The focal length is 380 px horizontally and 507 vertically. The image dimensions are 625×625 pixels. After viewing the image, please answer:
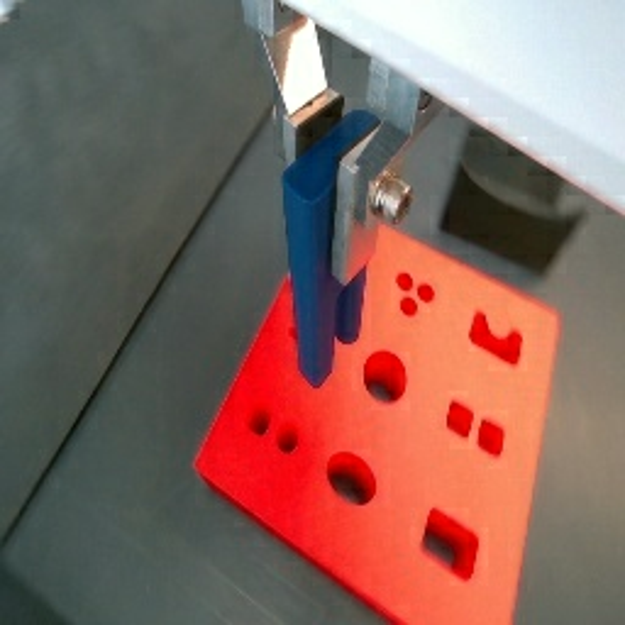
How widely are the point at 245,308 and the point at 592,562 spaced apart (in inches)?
13.44

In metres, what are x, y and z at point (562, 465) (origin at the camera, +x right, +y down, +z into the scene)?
(0.226, 0.099, 0.332)

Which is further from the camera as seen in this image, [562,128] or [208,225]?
[208,225]

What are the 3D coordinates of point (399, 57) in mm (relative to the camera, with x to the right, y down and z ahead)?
(19, -39, 76)

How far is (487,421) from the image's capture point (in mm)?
298

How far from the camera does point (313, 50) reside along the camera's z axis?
0.120 meters

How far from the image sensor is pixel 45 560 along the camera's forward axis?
307 mm

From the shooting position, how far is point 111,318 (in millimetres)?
368

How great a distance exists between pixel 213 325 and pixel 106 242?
118 millimetres

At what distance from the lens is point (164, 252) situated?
1.329 ft

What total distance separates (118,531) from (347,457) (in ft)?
0.643

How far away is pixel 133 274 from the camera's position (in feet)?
1.253

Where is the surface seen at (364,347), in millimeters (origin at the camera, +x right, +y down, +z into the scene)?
(50, 21, 322)

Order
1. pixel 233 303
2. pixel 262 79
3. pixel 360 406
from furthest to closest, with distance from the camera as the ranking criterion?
pixel 262 79, pixel 233 303, pixel 360 406

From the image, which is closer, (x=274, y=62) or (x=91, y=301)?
(x=274, y=62)

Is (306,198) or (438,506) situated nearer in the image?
(306,198)

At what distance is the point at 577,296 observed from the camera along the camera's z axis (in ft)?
1.306

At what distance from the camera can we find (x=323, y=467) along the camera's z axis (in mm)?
285

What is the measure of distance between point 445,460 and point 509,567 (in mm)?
64

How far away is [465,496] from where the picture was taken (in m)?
0.275

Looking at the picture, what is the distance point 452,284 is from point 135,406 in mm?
305

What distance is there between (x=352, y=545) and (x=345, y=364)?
10.3 centimetres

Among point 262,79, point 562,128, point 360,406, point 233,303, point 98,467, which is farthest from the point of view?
point 262,79
